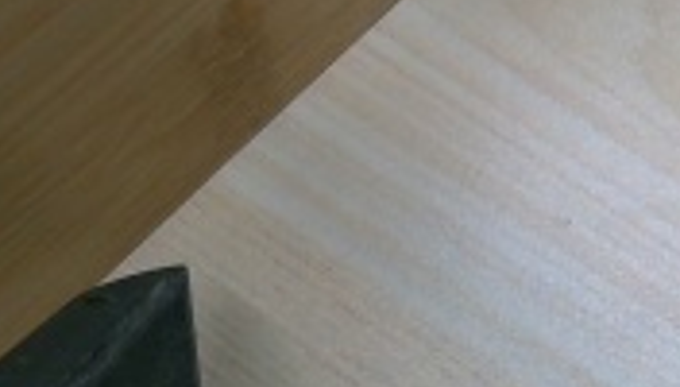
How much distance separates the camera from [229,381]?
10.7 cm

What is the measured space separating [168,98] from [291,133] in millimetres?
23

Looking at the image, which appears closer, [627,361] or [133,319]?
[133,319]

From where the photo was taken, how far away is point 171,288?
0.283 ft

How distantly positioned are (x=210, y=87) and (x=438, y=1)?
0.141 ft

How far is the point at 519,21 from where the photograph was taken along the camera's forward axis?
0.435 ft

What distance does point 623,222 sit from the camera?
0.111 m

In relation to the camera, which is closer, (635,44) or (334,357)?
(334,357)

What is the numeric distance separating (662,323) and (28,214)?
77 mm

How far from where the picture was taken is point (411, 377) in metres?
0.104

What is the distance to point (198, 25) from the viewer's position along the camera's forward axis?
10.6 centimetres

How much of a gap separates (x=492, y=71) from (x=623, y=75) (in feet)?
0.066

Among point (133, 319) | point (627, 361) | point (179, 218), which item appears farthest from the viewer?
point (179, 218)

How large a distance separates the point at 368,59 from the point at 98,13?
48 millimetres

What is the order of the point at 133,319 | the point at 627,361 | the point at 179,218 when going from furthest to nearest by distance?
1. the point at 179,218
2. the point at 627,361
3. the point at 133,319

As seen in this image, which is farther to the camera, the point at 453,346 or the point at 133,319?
the point at 453,346

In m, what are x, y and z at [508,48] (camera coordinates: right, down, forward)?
(0.026, -0.022, 0.130)

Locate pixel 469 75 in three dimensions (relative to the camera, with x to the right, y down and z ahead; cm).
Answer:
(2.0, -1.8, 12.8)

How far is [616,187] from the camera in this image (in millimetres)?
114

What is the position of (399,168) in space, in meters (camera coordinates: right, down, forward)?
(0.009, -0.003, 0.120)

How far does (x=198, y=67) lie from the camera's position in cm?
11.0

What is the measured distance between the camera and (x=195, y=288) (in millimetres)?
115
